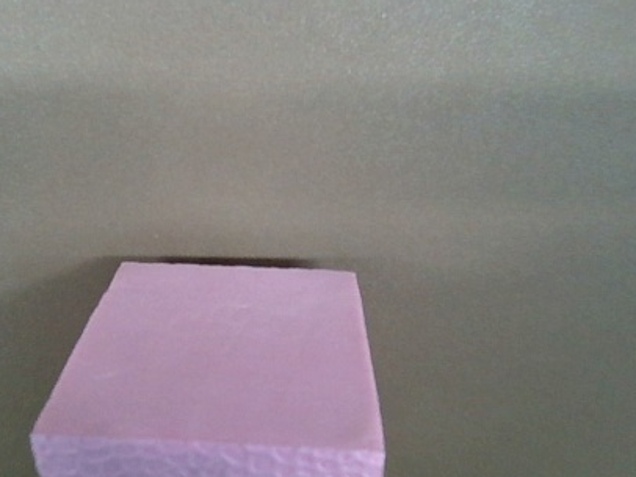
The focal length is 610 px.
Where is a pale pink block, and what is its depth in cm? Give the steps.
Location: (216, 385)
Endpoints: (56, 387), (376, 401)
Span in pixels = sqrt((376 - 56)^2 + (401 - 387)^2) = 320 px
Actual span: about 5.7 cm
Distance from the camera = focal length * actual span / span in pixels = 610 * 5.7 / 320 = 10.9 cm
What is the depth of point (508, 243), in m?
0.170
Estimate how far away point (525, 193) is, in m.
0.166
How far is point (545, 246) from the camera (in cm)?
17.1
